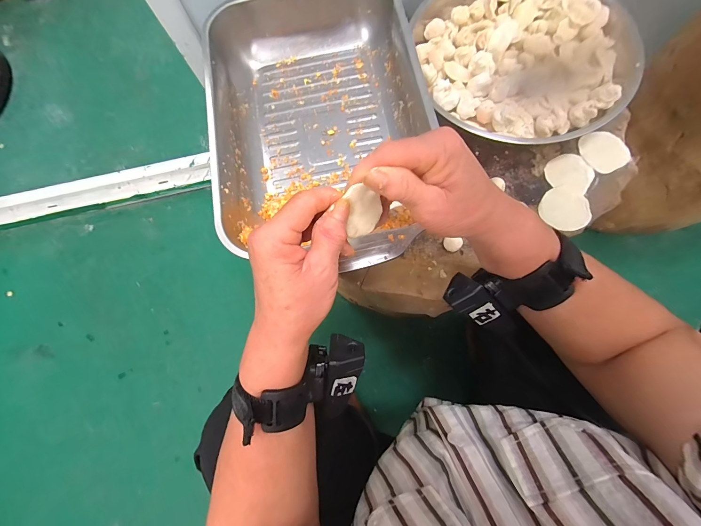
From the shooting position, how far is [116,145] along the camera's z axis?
87.6 cm

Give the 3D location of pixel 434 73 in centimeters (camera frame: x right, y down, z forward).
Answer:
(10.6, -24.1, 38.1)

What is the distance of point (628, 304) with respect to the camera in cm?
23.6

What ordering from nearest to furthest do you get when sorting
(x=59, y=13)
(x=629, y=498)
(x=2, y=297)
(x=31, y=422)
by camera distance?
1. (x=629, y=498)
2. (x=31, y=422)
3. (x=2, y=297)
4. (x=59, y=13)

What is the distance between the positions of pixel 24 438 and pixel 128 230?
21.16 inches

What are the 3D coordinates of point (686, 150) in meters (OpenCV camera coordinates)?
(0.545, -0.183, 0.487)

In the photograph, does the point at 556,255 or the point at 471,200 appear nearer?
the point at 471,200

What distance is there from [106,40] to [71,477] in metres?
1.263

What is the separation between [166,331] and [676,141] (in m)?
1.075

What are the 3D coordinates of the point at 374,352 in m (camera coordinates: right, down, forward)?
(0.056, 0.207, 0.693)

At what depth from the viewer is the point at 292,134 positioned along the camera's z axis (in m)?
0.401

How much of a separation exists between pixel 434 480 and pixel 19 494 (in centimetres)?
99.9

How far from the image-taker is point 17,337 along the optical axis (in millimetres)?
759

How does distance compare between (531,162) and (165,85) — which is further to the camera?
(165,85)

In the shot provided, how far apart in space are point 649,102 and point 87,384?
127.5 centimetres

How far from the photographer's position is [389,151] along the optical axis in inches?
7.46

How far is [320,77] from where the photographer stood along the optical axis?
1.382ft

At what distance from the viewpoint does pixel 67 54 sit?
97.7cm

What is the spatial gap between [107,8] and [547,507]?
5.270ft

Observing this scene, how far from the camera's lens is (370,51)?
0.425 meters

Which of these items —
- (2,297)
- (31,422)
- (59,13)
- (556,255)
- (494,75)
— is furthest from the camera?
(59,13)

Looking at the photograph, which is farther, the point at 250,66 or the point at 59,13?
the point at 59,13

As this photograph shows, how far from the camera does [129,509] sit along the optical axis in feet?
2.181
